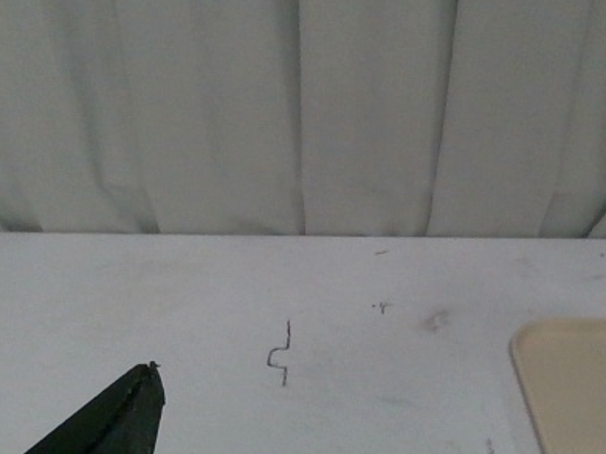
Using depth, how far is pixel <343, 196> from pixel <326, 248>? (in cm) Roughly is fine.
6 centimetres.
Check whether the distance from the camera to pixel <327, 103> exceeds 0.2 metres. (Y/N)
Y.
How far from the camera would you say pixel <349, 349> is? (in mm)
478 millimetres.
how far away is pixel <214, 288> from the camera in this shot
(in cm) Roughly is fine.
55 centimetres.
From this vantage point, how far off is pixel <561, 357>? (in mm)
462 millimetres.
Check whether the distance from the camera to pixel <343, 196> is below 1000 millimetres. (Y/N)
Y.
